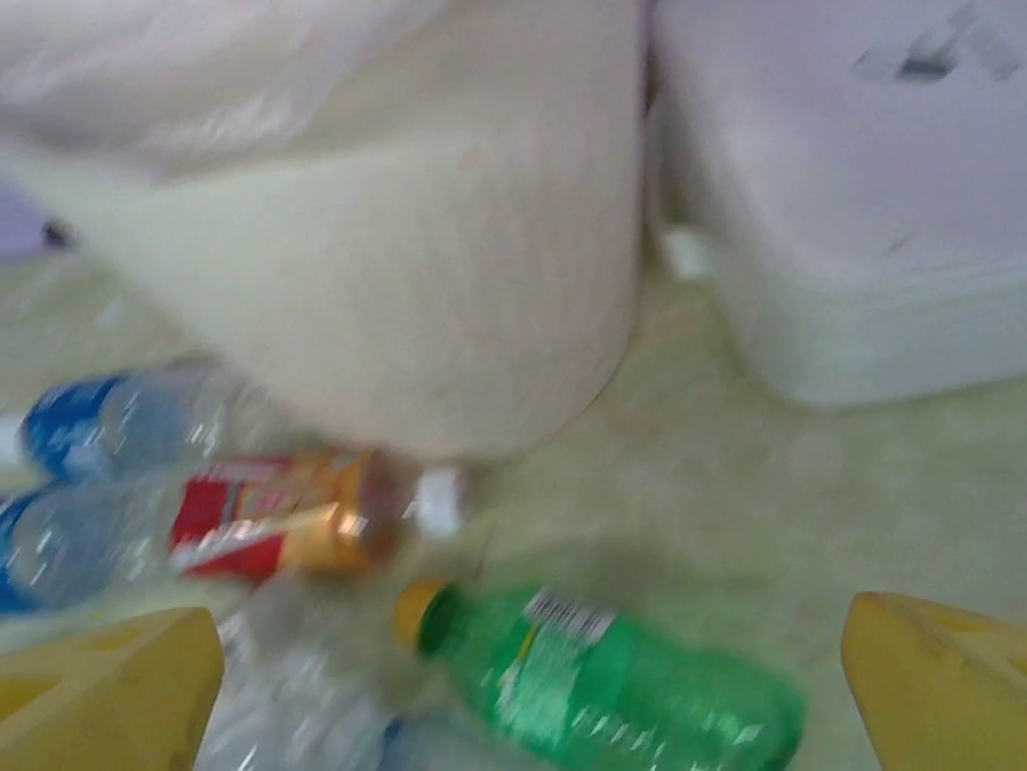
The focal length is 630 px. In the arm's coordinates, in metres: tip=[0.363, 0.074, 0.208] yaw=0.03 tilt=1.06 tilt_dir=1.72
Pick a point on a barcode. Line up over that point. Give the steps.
Barcode: pixel (586, 622)
Going straight down, the gripper lands at: (620, 735)
Gap right in the image ~ -0.008 m
Gap up in the image ~ 0.035 m
Image right, in the arm's axes = (cos(yaw), sin(yaw)) = (cos(0.03), sin(0.03)) = (1.000, 0.030)
Image up, in the arm's axes = (-sin(yaw), cos(yaw)) = (-0.030, 1.000)
Move = gap right * image right + gap up * image up = -0.008 * (1.000, 0.030) + 0.035 * (-0.030, 1.000) = (-0.009, 0.035) m
Target = tip + move = (0.363, 0.074) + (-0.009, 0.035) = (0.354, 0.109) m
Distance to move = sqrt((-0.009)**2 + 0.035**2) = 0.036 m
Lined up before the move (within 0.02 m)? 0.036 >= 0.02, so no
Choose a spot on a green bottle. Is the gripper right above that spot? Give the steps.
Green bottle: pixel (568, 678)
Going straight down, the gripper lands at: (620, 735)
Gap right in the image ~ -0.015 m
Gap up in the image ~ 0.017 m
Image right, in the arm's axes = (cos(yaw), sin(yaw)) = (cos(0.03), sin(0.03)) = (1.000, 0.030)
Image up, in the arm's axes = (-sin(yaw), cos(yaw)) = (-0.030, 1.000)
Move = gap right * image right + gap up * image up = -0.015 * (1.000, 0.030) + 0.017 * (-0.030, 1.000) = (-0.016, 0.017) m
Target = tip + move = (0.363, 0.074) + (-0.016, 0.017) = (0.347, 0.091) m
Distance to move = sqrt((-0.016)**2 + 0.017**2) = 0.023 m
Lined up (within 0.02 m)? 0.023 >= 0.02, so no
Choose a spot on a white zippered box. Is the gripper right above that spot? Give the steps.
White zippered box: pixel (846, 135)
Going straight down, the gripper lands at: (620, 735)
Gap right in the image ~ 0.129 m
Gap up in the image ~ 0.222 m
Image right, in the arm's axes = (cos(yaw), sin(yaw)) = (cos(0.03), sin(0.03)) = (1.000, 0.030)
Image up, in the arm's axes = (-sin(yaw), cos(yaw)) = (-0.030, 1.000)
Move = gap right * image right + gap up * image up = 0.129 * (1.000, 0.030) + 0.222 * (-0.030, 1.000) = (0.122, 0.226) m
Target = tip + move = (0.363, 0.074) + (0.122, 0.226) = (0.485, 0.300) m
Distance to move = sqrt(0.122**2 + 0.226**2) = 0.257 m
Lined up (within 0.02 m)? 0.257 >= 0.02, so no
